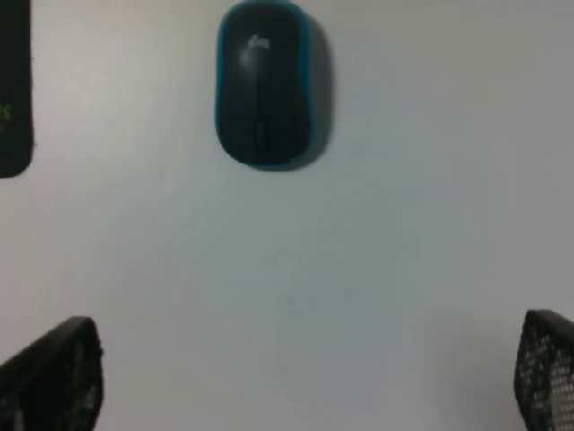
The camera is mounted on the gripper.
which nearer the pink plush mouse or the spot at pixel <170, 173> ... not found
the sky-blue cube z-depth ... no sky-blue cube in this image
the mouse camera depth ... 29.3 centimeters
